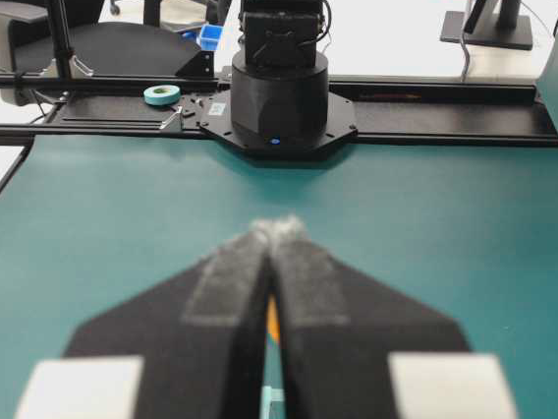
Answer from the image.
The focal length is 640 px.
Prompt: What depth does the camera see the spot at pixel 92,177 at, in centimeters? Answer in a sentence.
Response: Relative to the camera, the spot at pixel 92,177 sits at a depth of 75.0 centimeters.

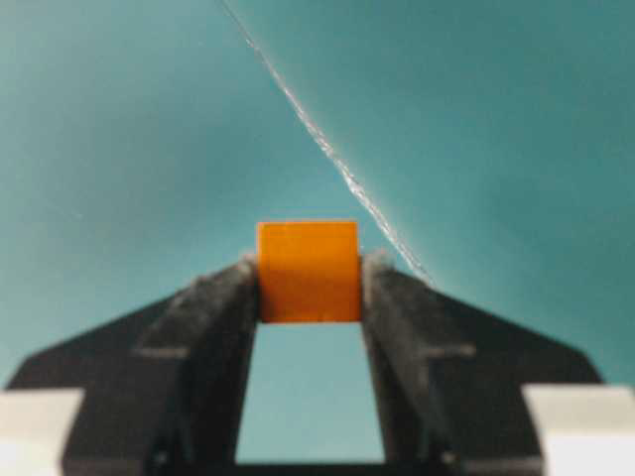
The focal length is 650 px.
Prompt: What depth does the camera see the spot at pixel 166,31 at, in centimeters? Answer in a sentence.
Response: Relative to the camera, the spot at pixel 166,31 sits at a depth of 33.9 centimeters.

